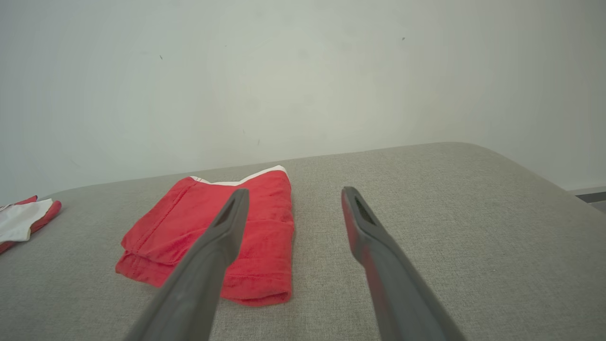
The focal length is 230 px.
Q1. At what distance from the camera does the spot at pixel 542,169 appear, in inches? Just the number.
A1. 24.8

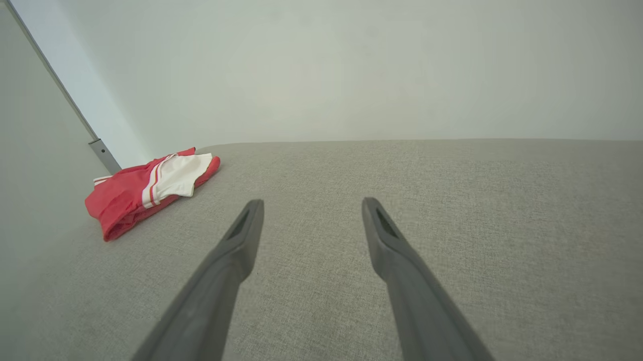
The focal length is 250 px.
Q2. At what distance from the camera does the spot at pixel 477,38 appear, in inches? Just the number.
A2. 16.0

